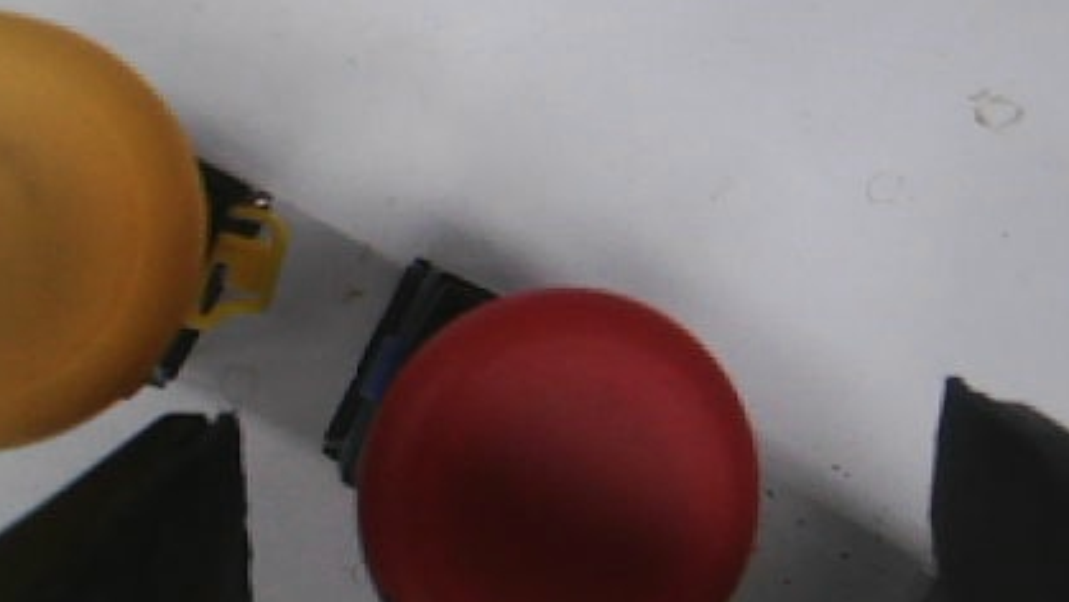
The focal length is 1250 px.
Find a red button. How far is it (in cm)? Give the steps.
Position in the image: (562, 455)
Endpoints: (361, 496), (756, 496)
Span in pixels = 756 − 361 = 395 px
Actual span ≈ 3.8 cm
Depth = focal length × actual span / span in pixels = 1250 × 3.8 / 395 = 12.0 cm
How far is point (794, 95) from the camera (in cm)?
20.4
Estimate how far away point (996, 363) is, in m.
0.21
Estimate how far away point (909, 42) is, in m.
0.21
